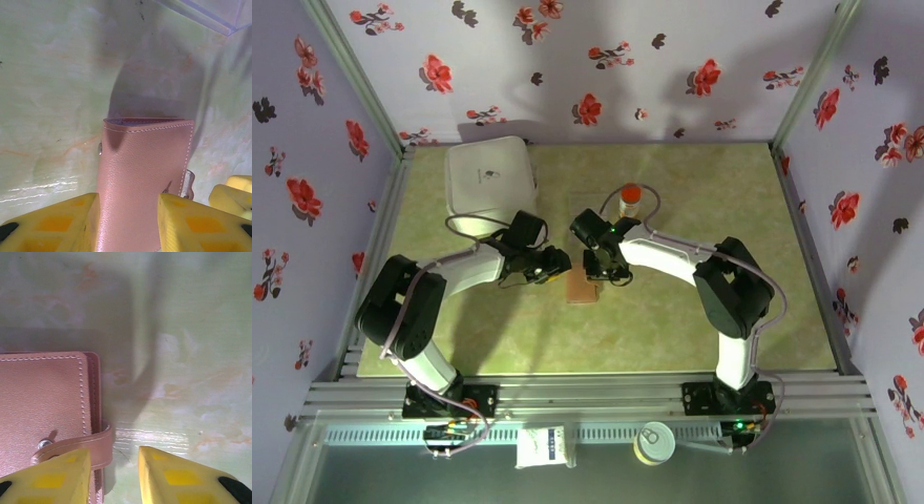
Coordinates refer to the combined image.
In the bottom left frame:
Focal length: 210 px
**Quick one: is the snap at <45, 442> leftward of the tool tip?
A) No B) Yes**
B

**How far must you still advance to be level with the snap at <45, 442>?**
1.9 centimeters

